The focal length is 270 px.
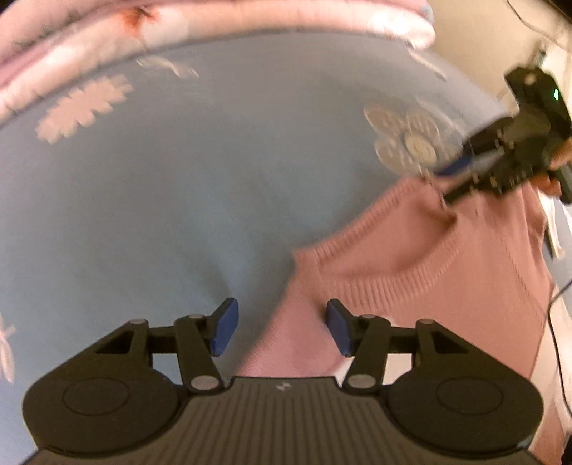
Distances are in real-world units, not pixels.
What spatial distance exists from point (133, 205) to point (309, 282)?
5.16 inches

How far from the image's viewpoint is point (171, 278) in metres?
0.15

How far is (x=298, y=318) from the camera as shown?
13.5cm

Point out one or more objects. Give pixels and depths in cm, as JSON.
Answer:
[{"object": "pink knit sweater", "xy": [422, 264], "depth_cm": 15.6}, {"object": "rolled pink floral quilt", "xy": [179, 31], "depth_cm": 31.9}, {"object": "blue bedspread", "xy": [179, 200], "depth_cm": 17.3}]

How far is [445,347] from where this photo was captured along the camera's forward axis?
0.237ft

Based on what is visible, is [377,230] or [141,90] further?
[141,90]

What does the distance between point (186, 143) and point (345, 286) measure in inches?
6.44

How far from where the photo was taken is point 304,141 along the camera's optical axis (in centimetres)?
22.1

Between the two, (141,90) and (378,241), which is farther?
(141,90)

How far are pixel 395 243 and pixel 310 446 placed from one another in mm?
148

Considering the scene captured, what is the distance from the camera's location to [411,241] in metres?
0.17

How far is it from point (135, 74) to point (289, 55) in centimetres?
21.0

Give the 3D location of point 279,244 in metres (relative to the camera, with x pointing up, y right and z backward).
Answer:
(-0.002, -0.002, -0.170)

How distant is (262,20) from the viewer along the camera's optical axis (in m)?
0.38

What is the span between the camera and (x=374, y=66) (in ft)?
1.13

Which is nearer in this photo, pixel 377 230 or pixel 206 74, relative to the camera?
pixel 377 230

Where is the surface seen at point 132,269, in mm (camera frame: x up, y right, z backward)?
(-18, -94, -146)

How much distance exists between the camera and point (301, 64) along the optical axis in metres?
0.30
